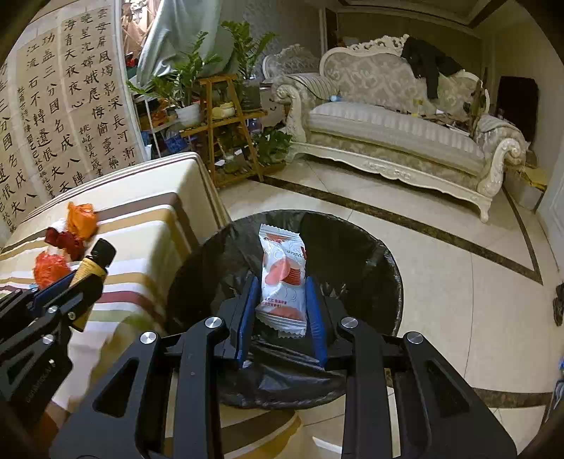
Query: Depth reading at the point at x=268, y=176?
[A] 15.5 in
[B] 62.1 in
[C] 31.0 in
Result: B
Query: Compute the depth difference, the point at x=152, y=121 minus the point at x=165, y=290.
[A] 131.6 in
[B] 68.3 in
[C] 18.4 in
[D] 35.4 in
Result: D
Query: Is the camera closer to the point at x=260, y=108 than to the point at x=330, y=410?
[A] Yes
[B] No
Result: B
Query: how far away is the point at x=348, y=77 from the camera in this shot
[A] 61.7 in
[B] 40.2 in
Result: A
Query: Tell me the distance from the viewpoint to the point at x=129, y=79.
[A] 60.0 in
[B] 109.9 in
[C] 201.4 in
[D] 32.7 in
Result: D
Query: What distance separates the point at x=330, y=410 from the point at x=348, y=77?
[A] 89.3 in
[B] 168.3 in
Result: A
